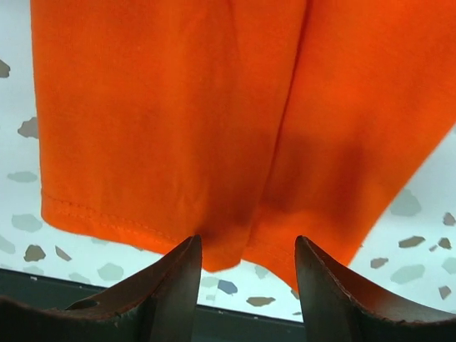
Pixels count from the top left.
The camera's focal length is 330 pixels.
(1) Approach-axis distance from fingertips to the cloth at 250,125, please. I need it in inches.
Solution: Roughly 1.2 in.
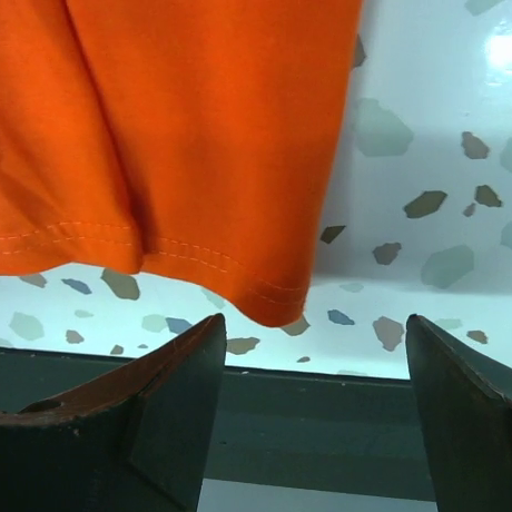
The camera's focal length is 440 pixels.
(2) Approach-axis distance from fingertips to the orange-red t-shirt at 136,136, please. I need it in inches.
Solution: Roughly 1.0 in.
